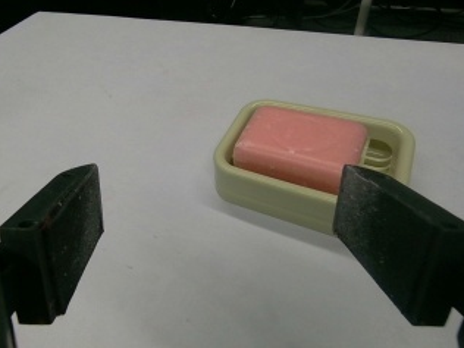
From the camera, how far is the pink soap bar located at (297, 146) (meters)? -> 0.203
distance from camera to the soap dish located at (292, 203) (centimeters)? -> 20.4
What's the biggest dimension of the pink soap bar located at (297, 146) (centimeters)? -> 7.4
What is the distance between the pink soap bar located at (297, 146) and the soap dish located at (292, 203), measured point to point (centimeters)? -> 3.7
